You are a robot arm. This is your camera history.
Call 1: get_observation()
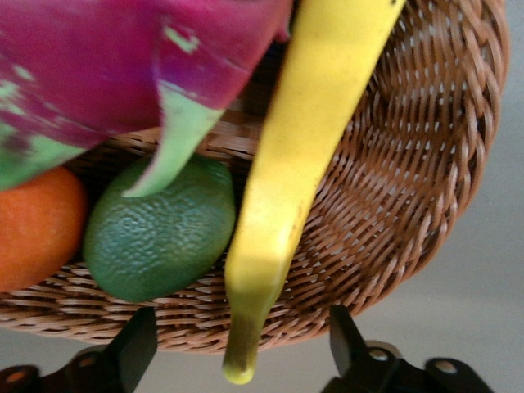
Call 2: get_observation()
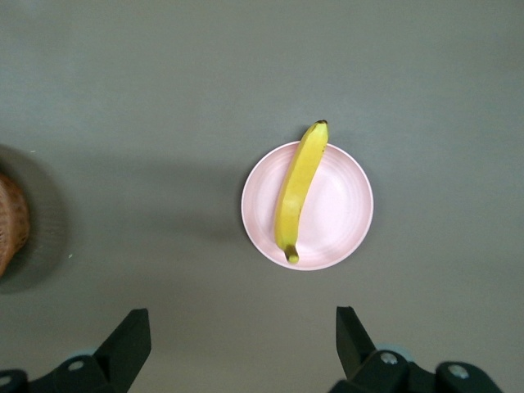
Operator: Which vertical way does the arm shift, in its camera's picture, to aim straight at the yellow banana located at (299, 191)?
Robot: Head up to aim at the yellow banana located at (299, 191).
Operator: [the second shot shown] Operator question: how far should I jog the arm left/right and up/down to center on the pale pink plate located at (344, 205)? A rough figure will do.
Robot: That's 0.14m right and 0.01m up.
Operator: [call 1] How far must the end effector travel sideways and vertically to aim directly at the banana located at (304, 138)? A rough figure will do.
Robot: 0.03m right and 0.09m up to line up with the banana located at (304, 138).
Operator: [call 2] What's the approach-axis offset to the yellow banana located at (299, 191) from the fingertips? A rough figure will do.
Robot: 0.29m along the approach axis.
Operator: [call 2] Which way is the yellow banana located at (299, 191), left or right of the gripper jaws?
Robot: Right, judging by the image.
